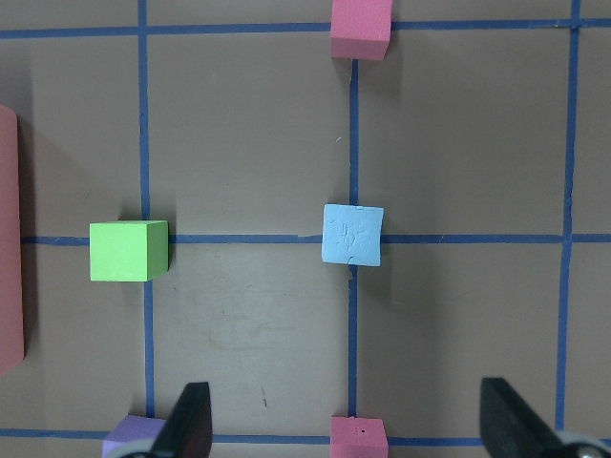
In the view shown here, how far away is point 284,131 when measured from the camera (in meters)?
0.501

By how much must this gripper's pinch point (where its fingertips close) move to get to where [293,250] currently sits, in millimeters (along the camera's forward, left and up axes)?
(348, 29, 35)

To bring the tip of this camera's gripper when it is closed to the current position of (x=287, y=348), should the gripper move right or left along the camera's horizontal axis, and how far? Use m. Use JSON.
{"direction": "left", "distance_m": 0.036}

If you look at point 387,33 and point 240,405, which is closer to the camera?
point 387,33

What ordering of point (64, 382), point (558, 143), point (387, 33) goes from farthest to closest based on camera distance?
point (64, 382), point (558, 143), point (387, 33)

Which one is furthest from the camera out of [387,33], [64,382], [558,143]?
[64,382]

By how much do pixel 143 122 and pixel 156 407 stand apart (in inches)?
13.17

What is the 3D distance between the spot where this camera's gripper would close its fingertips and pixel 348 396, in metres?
0.381

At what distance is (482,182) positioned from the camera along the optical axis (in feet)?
1.629

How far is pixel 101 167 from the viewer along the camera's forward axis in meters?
0.511

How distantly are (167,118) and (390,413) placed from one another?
42.6cm

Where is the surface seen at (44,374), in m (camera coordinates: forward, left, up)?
(0.527, 0.315, -0.172)

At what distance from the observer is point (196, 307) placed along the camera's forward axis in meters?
0.516

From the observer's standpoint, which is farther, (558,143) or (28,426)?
(28,426)

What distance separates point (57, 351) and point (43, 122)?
0.884 feet

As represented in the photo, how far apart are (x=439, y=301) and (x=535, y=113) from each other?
23.5cm

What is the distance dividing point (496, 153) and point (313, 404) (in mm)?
355

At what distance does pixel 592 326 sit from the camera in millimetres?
500

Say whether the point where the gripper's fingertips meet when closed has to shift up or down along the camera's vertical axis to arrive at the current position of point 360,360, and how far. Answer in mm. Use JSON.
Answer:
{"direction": "down", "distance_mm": 92}

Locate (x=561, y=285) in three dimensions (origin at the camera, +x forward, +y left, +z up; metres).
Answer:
(0.499, -0.286, -0.062)

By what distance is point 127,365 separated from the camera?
52.3 cm

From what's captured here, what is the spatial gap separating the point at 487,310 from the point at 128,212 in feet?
1.401

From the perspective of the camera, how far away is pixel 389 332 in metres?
0.509

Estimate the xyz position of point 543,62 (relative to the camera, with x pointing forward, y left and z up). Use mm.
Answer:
(486, -259, 186)

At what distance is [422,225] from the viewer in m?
0.502

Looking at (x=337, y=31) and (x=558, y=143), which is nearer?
(x=337, y=31)

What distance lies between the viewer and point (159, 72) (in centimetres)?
50.2
